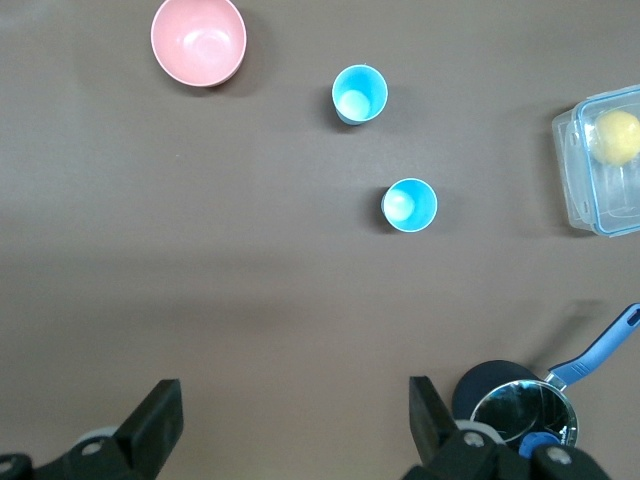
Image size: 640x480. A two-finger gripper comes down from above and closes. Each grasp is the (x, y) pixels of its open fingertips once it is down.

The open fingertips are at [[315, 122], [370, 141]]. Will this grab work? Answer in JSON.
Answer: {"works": false, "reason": "misses"}

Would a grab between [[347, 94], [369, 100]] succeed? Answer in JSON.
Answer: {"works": false, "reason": "misses"}

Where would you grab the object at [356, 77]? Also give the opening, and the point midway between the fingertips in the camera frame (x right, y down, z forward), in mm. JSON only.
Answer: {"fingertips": [[330, 84], [386, 108]], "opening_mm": 90, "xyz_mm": [54, -215, 571]}

